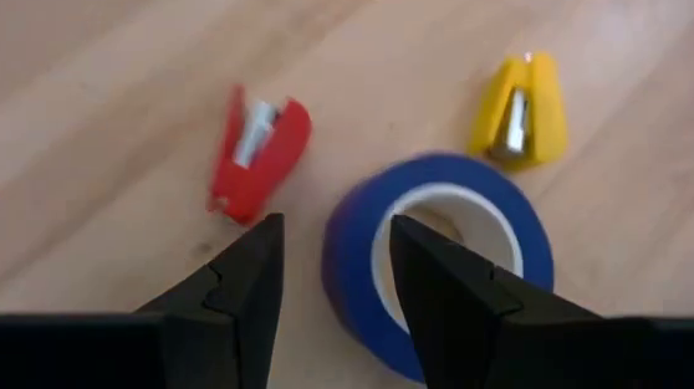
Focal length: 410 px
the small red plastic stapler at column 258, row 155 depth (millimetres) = 114
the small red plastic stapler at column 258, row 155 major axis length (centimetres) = 3.5
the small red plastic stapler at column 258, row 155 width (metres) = 0.021
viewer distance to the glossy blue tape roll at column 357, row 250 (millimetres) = 106
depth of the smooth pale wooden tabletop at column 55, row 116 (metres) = 0.124
